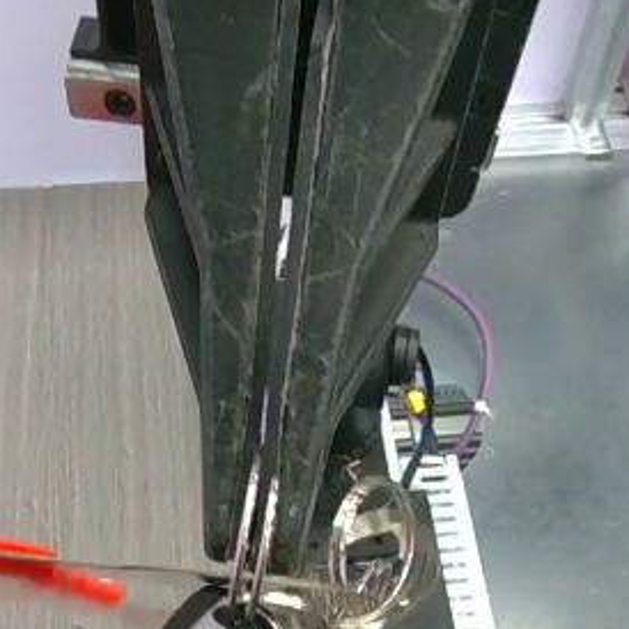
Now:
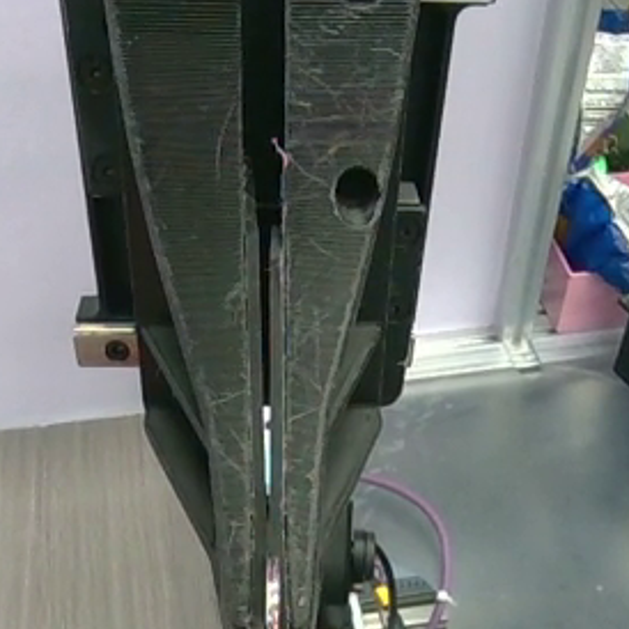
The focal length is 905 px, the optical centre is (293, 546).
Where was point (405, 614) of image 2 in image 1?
[438, 423]
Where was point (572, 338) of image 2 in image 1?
out of view
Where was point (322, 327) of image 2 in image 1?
moved
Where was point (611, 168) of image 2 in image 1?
out of view
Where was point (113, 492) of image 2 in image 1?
[124, 267]
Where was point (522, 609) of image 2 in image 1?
[565, 427]
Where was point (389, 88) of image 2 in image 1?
out of view
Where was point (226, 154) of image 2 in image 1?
out of view
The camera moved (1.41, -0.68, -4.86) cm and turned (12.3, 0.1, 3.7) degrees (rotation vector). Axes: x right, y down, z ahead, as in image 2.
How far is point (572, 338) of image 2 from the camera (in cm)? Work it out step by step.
In image 1: out of view, so can't triangulate
Estimated depth ≈ 86.5 cm
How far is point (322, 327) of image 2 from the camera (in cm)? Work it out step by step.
In image 1: it moved, so can't triangulate
Estimated depth ≈ 15.3 cm
